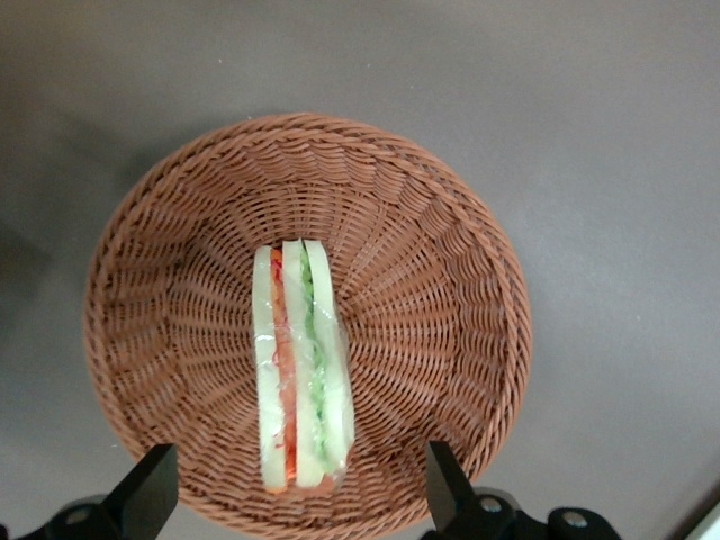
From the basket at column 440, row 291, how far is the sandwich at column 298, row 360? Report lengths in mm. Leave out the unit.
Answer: 119
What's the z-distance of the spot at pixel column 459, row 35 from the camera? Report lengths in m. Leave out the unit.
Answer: 0.296
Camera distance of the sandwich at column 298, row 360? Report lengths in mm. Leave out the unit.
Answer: 247
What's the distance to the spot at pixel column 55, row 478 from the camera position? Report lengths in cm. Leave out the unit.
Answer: 36.3
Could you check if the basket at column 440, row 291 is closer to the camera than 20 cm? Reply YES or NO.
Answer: NO.
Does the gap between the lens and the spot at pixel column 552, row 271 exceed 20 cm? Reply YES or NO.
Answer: YES.
